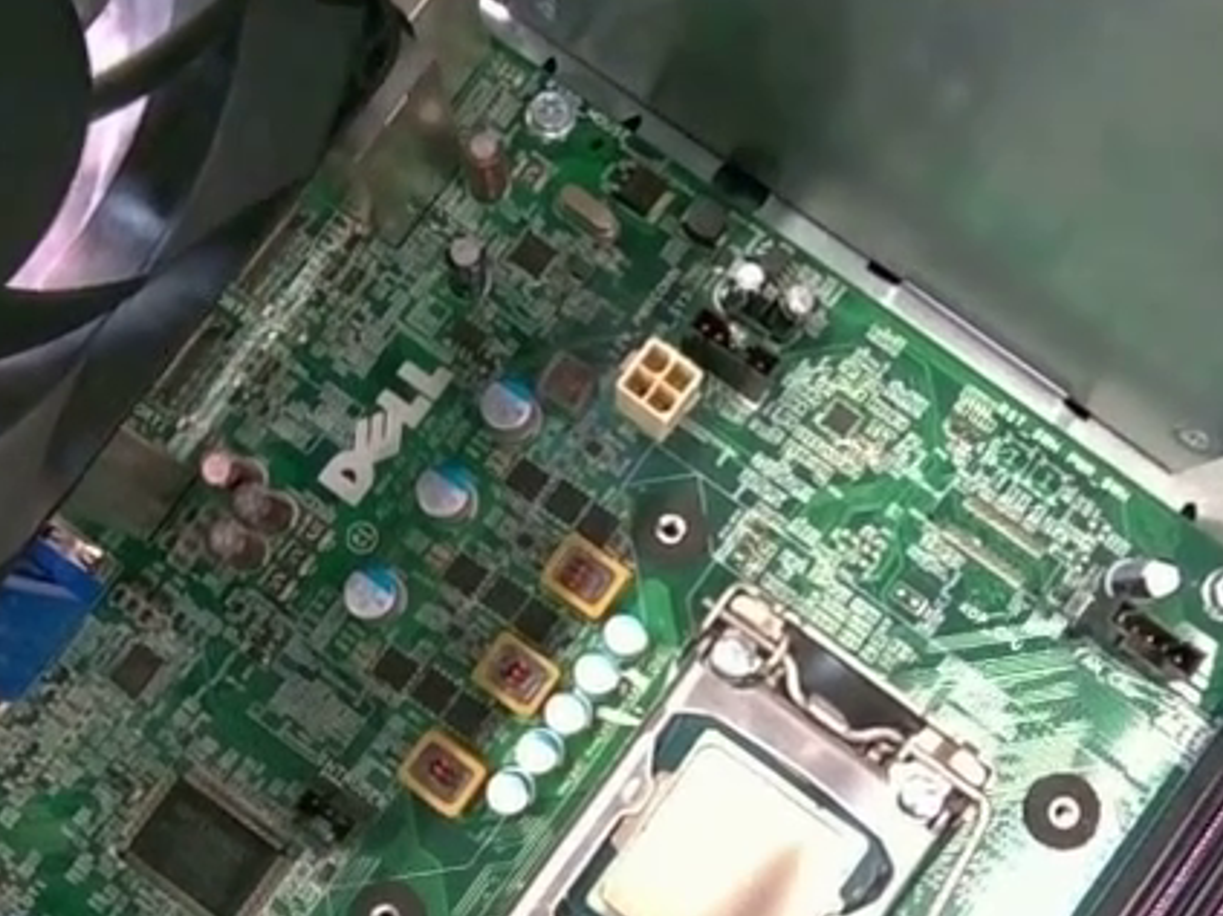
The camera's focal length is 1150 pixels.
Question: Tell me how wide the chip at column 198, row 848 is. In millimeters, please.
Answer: 22 millimeters wide.

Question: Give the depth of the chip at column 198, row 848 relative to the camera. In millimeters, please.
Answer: I'd estimate 177 millimeters.

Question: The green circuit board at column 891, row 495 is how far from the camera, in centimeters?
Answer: It's roughly 18.3 centimeters from the lens.

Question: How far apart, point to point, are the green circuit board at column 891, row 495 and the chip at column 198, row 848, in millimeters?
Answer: Roughly 122 millimeters in a straight line.

